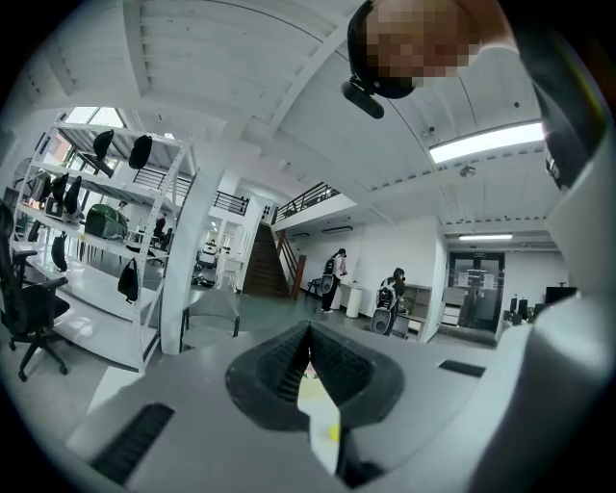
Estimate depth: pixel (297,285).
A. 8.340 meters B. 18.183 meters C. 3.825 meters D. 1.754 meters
C
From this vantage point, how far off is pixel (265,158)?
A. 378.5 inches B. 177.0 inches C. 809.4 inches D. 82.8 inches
B
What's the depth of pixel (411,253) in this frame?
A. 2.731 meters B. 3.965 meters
A
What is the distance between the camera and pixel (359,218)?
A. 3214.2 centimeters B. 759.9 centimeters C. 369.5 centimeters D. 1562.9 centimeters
C
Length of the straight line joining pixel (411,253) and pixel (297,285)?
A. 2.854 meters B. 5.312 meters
A
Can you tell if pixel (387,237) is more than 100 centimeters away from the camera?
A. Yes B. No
A
